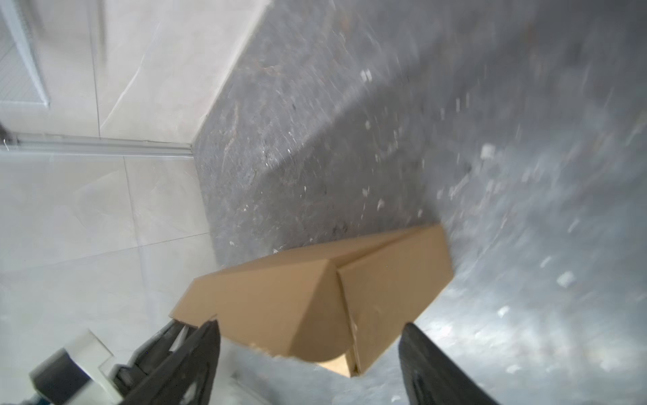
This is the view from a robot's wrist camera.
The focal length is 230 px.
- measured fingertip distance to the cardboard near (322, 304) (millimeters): 23
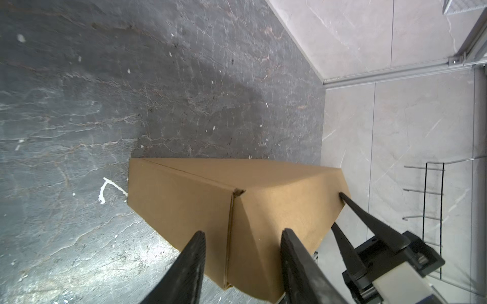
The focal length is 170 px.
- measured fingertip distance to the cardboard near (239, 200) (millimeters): 26
